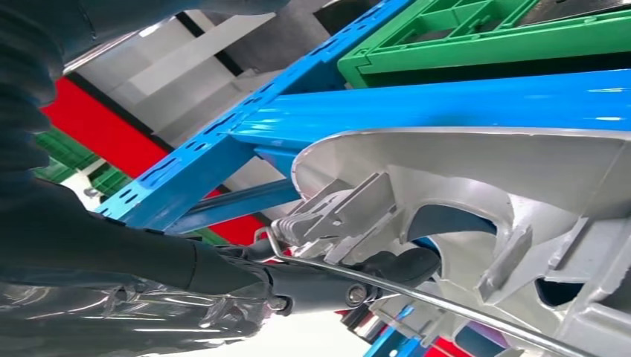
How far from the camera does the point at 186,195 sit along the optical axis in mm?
282

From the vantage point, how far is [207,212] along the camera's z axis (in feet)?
0.990

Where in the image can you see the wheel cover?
[461,187]
